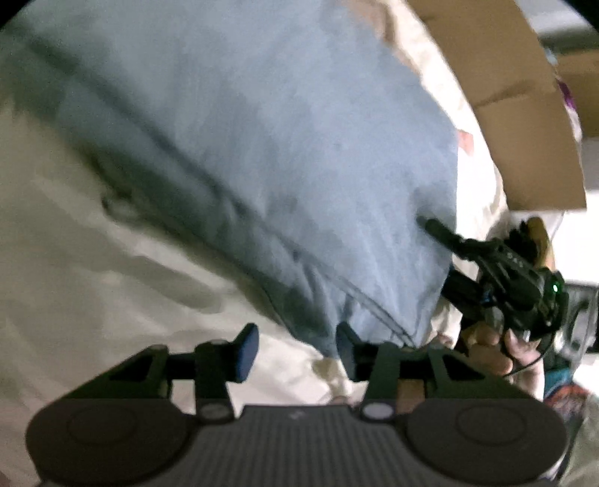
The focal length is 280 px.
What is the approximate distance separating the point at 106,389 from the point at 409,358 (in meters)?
0.096

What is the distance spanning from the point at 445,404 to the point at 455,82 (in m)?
0.547

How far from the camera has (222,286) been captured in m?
0.203

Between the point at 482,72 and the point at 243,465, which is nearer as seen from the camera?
the point at 243,465

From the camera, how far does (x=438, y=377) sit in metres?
0.070

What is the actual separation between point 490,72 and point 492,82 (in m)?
0.024

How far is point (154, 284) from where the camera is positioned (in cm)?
17.7

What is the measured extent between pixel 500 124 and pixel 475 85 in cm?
9.7

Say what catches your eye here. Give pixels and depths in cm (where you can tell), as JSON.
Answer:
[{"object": "light blue garment", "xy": [300, 150]}, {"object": "cardboard box", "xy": [517, 97]}, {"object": "cream bedsheet", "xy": [75, 262], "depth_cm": 14.6}]

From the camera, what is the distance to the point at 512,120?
1.283 ft

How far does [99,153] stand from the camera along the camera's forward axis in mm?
141

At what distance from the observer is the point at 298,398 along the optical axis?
0.251m

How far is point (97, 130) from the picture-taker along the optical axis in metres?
0.133

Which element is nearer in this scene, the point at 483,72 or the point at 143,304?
the point at 143,304

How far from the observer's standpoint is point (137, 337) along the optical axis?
17.3cm

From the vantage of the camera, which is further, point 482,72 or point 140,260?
point 482,72

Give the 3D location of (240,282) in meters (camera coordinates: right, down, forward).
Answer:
(-0.043, 0.014, 0.210)

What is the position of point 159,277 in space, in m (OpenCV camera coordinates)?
(-0.095, 0.009, 0.178)
